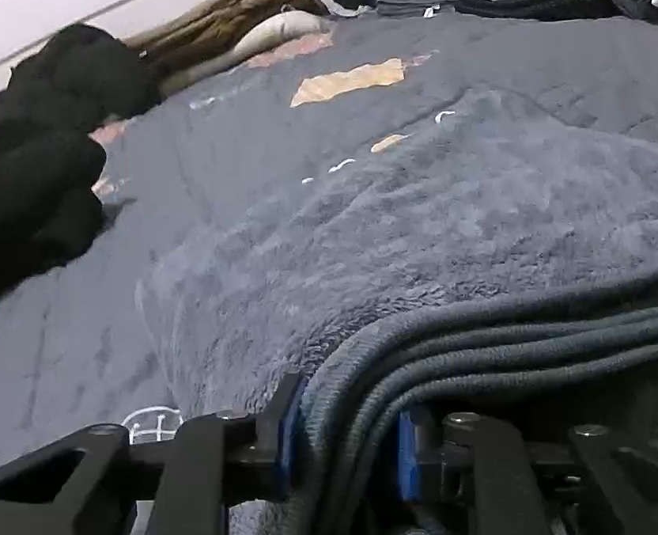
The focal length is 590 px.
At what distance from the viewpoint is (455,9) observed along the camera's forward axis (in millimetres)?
1179

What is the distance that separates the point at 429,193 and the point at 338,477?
225 mm

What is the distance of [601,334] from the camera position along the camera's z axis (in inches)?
5.41

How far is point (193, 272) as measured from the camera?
332 millimetres

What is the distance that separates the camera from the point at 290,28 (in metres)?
1.509

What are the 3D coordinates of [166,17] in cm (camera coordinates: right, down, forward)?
(-50.9, -76.9, 166.6)

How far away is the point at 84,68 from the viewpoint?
4.411ft

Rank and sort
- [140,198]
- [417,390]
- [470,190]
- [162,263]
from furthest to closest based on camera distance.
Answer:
[140,198]
[162,263]
[470,190]
[417,390]

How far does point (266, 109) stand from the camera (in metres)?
0.928

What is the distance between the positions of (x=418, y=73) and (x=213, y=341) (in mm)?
663

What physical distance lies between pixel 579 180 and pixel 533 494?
24.8cm

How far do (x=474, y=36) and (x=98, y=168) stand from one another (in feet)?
2.142

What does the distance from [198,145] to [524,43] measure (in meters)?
0.508

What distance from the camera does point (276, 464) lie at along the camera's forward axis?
0.103 metres

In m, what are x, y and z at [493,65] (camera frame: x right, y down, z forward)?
(0.216, -0.266, 0.728)

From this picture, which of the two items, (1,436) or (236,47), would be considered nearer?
(1,436)

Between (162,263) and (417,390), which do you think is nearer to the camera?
(417,390)

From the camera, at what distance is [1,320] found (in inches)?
20.94

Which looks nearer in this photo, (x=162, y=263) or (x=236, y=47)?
(x=162, y=263)

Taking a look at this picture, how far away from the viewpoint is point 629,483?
0.232 ft

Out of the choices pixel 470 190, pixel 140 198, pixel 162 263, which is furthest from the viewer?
pixel 140 198

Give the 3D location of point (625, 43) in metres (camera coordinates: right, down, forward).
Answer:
(0.370, -0.278, 0.635)

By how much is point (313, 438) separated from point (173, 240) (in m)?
0.468
